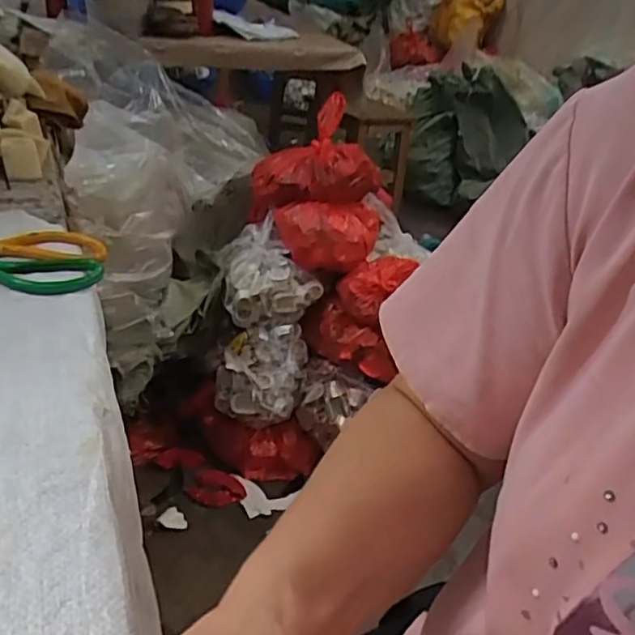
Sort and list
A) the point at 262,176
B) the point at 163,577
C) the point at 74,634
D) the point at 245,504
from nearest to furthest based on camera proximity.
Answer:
the point at 74,634
the point at 163,577
the point at 245,504
the point at 262,176

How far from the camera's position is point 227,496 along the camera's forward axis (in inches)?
49.91

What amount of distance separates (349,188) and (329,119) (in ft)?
0.562

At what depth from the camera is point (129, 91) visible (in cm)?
142.8

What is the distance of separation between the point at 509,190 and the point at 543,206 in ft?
0.096

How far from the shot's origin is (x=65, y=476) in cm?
37.4

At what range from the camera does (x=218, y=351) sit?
1.395 meters

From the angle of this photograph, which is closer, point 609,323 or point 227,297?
point 609,323

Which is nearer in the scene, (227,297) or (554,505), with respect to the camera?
(554,505)

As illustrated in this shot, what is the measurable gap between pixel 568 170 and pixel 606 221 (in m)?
0.032

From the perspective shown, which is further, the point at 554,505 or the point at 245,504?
the point at 245,504

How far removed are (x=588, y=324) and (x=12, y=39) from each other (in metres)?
1.496

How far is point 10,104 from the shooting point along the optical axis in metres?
0.783

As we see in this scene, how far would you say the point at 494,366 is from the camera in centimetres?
28.9

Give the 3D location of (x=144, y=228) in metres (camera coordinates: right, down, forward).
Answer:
(-0.330, -0.171, 1.210)

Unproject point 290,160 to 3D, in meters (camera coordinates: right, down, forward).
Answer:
(-0.059, -0.343, 1.388)

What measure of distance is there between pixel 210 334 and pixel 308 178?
40.1cm

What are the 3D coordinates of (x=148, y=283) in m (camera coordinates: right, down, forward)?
(-0.328, -0.067, 1.229)

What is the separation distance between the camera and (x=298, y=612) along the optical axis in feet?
0.729

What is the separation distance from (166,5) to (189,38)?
0.339ft

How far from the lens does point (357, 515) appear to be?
0.904ft

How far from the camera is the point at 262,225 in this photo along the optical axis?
55.70 inches

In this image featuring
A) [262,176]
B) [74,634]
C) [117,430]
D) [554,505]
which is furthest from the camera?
[262,176]
